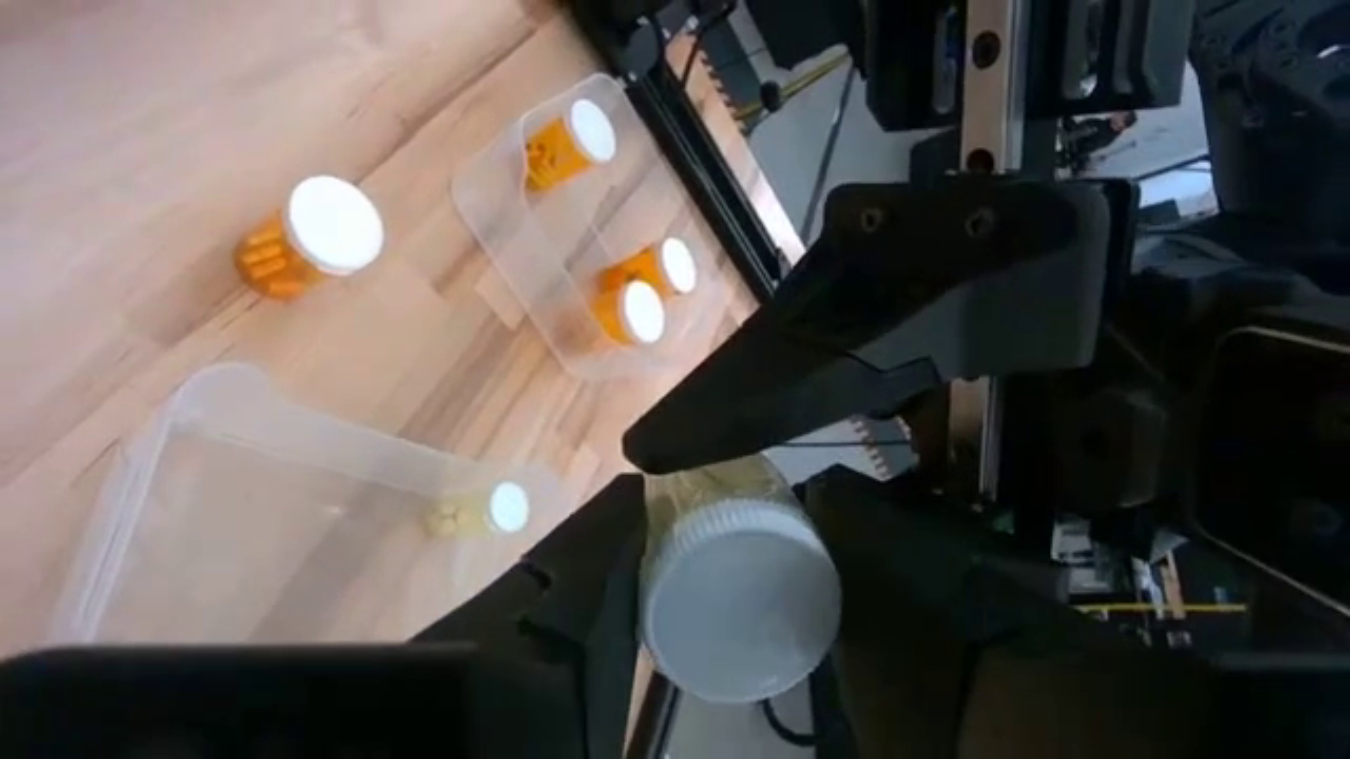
the small white-capped pill bottle at (739, 597) width across (cm): 2.6
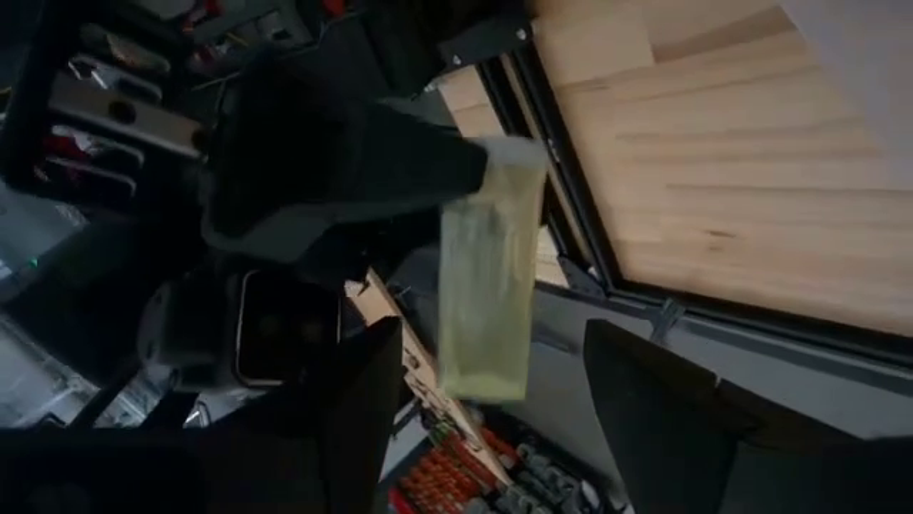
the bottle at (488, 270) width across (cm): 2.6
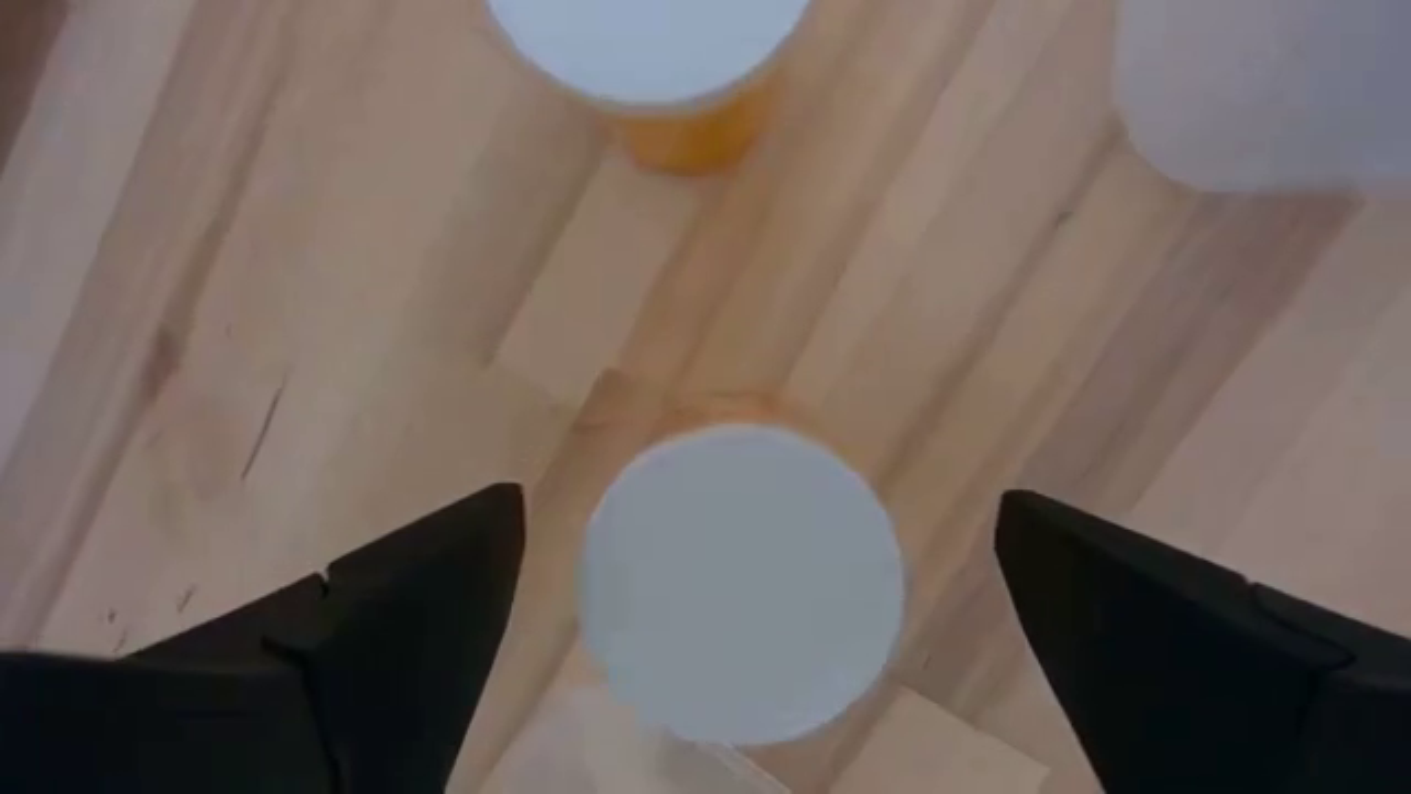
the white cap at (741, 578) width across (cm): 4.5
